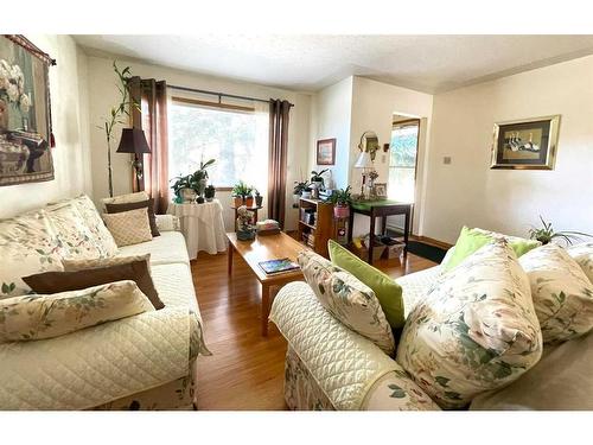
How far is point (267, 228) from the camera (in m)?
2.692
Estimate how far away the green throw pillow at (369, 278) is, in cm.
87.8
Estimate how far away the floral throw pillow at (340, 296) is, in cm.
79.8
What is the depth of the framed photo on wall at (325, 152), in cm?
388.7
